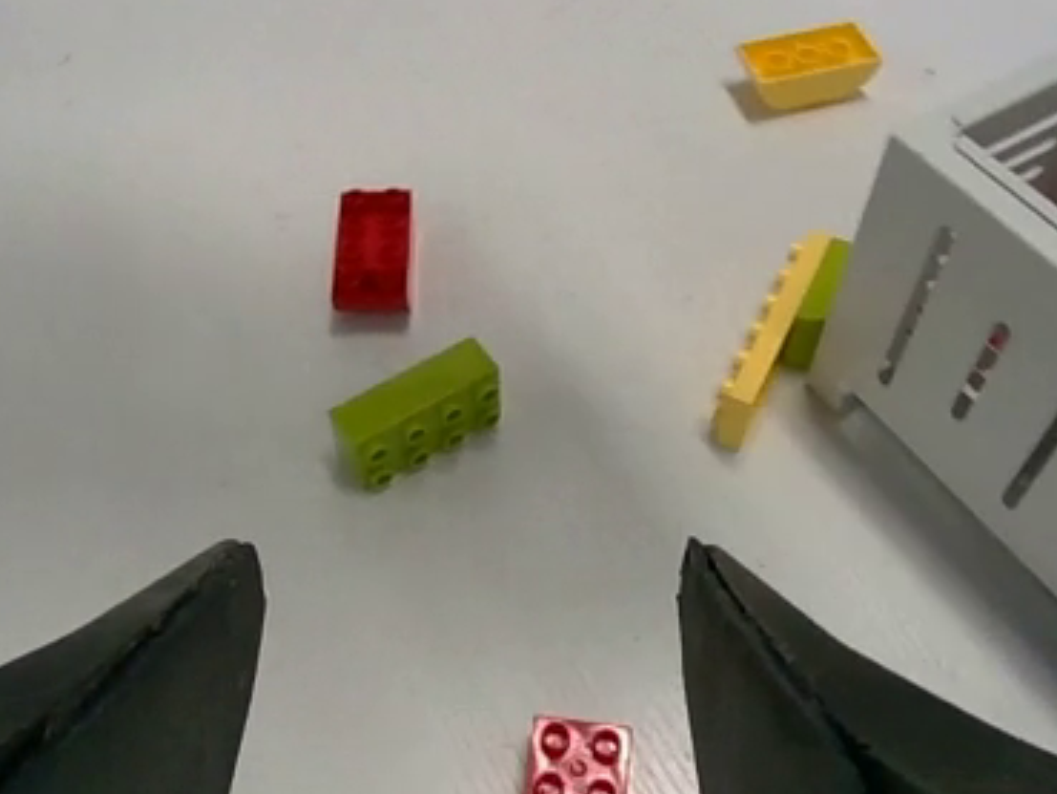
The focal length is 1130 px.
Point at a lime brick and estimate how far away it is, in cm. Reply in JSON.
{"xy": [411, 417], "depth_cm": 41.5}
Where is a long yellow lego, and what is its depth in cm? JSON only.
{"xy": [740, 394], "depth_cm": 41.6}
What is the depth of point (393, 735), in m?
0.376
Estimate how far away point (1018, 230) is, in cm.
32.4
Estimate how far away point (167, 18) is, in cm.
60.0
